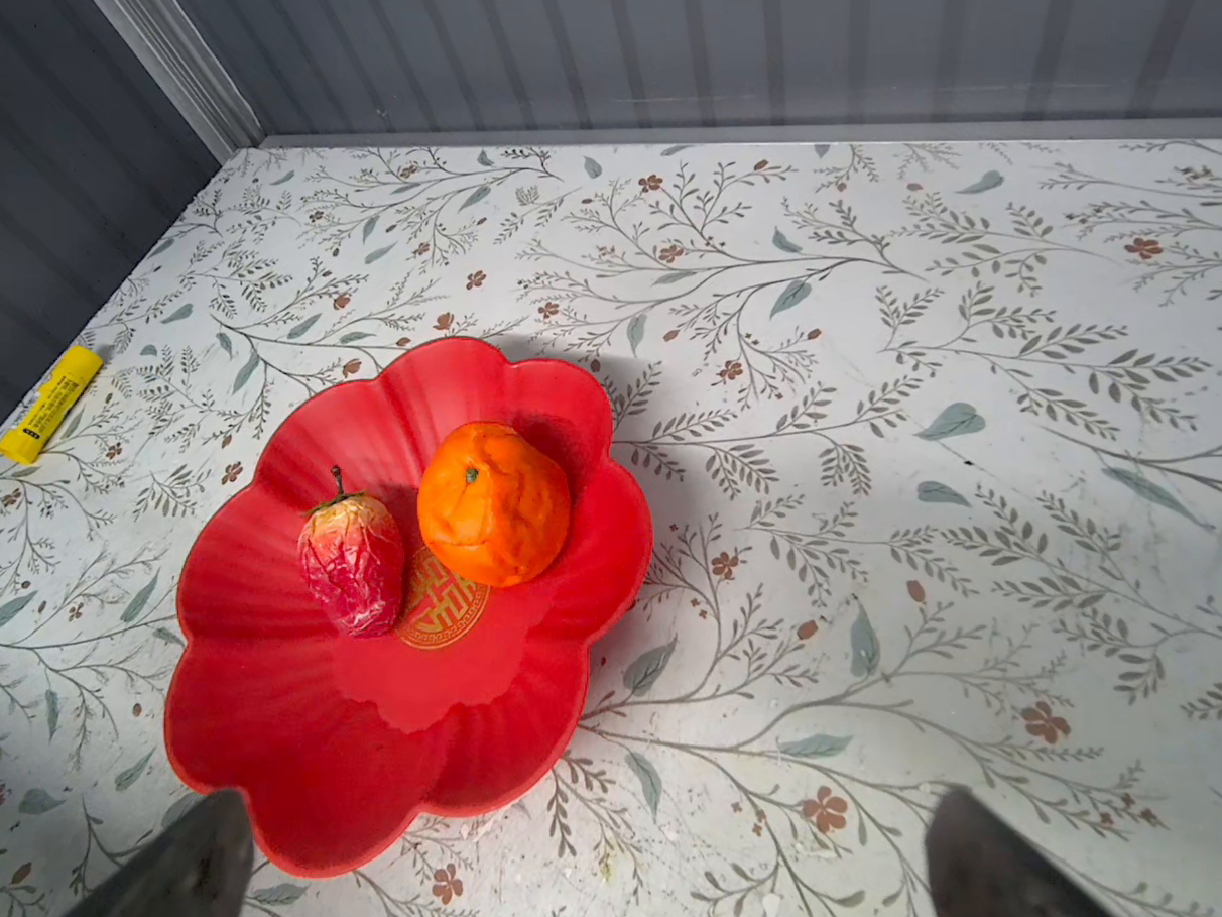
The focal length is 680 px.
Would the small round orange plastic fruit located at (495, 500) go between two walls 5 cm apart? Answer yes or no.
No.
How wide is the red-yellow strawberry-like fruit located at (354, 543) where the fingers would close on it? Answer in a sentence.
Width-wise, the red-yellow strawberry-like fruit located at (354, 543) comes in at 5.1 cm.
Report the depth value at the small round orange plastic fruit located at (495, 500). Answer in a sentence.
Measured from the camera, the small round orange plastic fruit located at (495, 500) is 30.9 cm away.
